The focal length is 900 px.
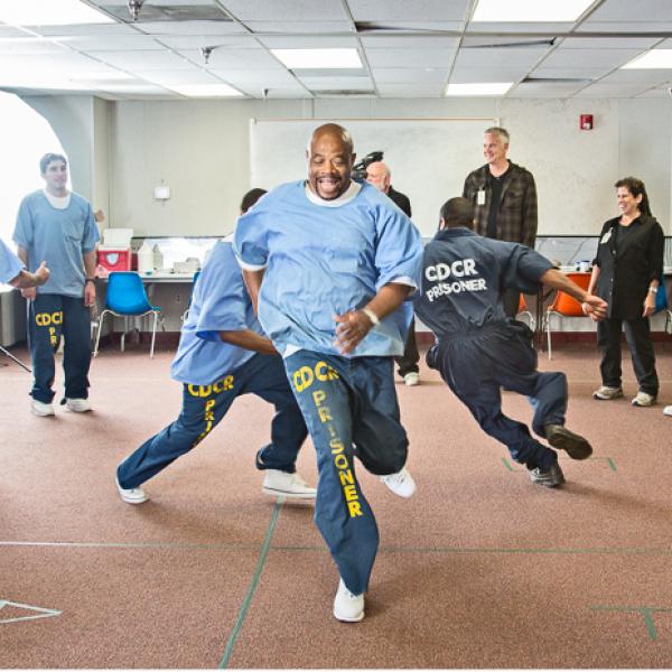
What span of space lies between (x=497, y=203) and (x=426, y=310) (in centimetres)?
300

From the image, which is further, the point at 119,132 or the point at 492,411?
the point at 119,132

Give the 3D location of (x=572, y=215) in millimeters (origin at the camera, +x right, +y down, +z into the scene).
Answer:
(2729, -1387, 10414)

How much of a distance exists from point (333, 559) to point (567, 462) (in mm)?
2118

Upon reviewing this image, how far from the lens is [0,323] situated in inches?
380

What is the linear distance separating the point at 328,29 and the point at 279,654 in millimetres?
5361

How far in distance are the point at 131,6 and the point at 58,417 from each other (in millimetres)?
2774

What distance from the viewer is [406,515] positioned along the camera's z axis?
3.86m

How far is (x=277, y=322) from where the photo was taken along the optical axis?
9.67ft

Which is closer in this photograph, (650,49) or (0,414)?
(0,414)

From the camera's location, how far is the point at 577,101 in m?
10.3

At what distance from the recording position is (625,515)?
3.84 metres

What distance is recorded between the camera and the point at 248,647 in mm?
2574

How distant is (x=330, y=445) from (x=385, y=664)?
670 millimetres

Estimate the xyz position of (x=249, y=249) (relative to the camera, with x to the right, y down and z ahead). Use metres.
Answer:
(-0.30, -0.30, 3.09)

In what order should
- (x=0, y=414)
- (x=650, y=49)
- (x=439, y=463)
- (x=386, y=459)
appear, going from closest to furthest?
(x=386, y=459), (x=439, y=463), (x=0, y=414), (x=650, y=49)

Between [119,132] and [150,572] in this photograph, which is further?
[119,132]

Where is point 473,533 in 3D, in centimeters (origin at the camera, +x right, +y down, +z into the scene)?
(55, 79, 362)

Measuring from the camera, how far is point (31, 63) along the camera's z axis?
8.09 meters

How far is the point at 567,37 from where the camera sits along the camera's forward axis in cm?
704

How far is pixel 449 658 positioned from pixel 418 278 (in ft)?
3.83

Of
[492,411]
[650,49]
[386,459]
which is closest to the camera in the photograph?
[386,459]

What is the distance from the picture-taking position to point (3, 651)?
8.34 feet
